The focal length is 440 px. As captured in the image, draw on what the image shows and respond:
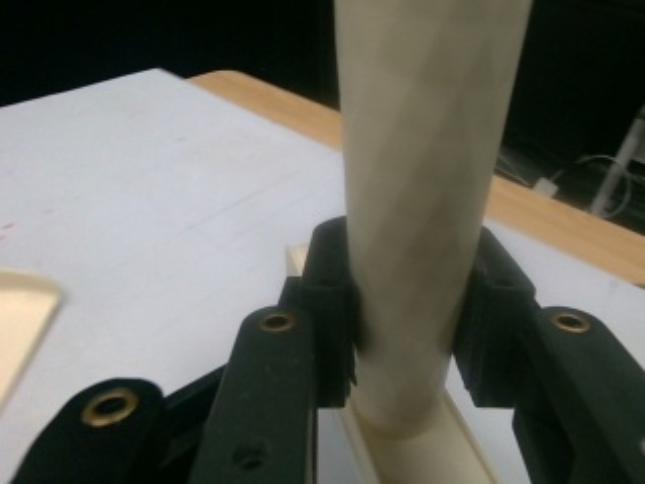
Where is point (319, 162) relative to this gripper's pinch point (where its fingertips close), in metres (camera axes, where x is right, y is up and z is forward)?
(-0.021, 0.074, 0.263)

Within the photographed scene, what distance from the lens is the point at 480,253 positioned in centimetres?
8.6

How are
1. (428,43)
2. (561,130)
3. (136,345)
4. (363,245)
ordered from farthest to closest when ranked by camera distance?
(561,130), (136,345), (363,245), (428,43)

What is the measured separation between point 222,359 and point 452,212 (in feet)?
0.599

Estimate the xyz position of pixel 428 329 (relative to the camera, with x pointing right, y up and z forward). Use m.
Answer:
(0.020, -0.017, 0.082)

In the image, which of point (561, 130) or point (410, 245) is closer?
point (410, 245)

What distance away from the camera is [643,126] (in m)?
1.229

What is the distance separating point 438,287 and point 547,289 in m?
0.223

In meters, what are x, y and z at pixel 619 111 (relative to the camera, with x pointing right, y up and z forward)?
(0.942, 0.413, 1.302)

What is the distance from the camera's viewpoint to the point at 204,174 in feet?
1.162

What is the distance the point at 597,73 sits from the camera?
1.314 metres

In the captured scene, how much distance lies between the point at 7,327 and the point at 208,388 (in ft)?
0.717

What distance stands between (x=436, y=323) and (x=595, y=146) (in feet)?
5.407

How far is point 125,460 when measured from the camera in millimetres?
52

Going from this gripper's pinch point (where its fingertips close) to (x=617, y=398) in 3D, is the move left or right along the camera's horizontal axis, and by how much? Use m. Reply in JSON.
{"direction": "right", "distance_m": 0.018}

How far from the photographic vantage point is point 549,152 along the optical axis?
1571 mm

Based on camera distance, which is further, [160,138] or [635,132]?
[635,132]

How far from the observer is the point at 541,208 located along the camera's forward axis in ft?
1.181

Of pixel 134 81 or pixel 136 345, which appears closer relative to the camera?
pixel 136 345

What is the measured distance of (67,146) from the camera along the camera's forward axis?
1.250 feet

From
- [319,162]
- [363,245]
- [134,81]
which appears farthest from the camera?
[134,81]

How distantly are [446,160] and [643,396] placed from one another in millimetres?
40

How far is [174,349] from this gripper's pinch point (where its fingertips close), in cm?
15.7

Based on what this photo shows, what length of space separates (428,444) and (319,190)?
0.253 m

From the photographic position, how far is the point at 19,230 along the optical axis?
0.296m

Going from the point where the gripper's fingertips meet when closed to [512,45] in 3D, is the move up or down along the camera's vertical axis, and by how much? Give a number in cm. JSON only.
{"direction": "up", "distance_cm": 3.2}

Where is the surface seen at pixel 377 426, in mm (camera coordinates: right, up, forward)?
(14, -45, 106)
